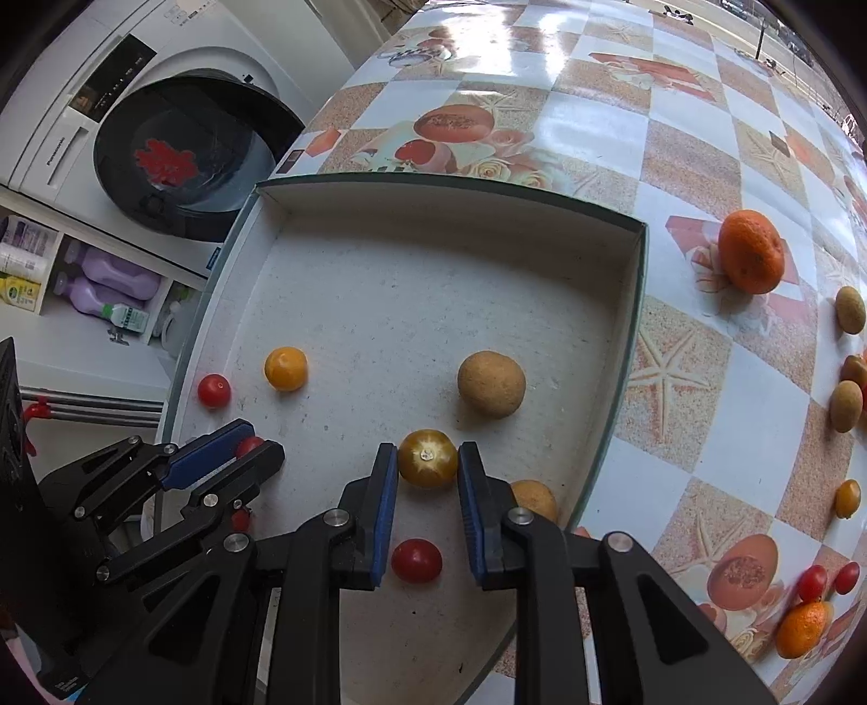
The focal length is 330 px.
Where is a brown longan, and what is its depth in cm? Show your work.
Location: (491, 384)
Edges: (458, 370), (523, 397)
Apparent size = √((523 − 458)² + (397 − 370)²) = 70 px
True size ≈ 2.5 cm
Distance = focal length × true size ÷ apparent size = 330 × 2.5 ÷ 70 = 11.8 cm
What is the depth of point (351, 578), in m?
0.07
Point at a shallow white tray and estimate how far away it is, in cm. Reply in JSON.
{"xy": [445, 217], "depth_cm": 14.3}
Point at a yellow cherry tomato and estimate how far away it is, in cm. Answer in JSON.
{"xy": [427, 459], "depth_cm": 11.6}
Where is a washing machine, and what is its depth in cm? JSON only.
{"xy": [179, 158], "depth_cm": 35.8}
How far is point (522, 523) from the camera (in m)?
0.08
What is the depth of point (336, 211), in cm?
16.8
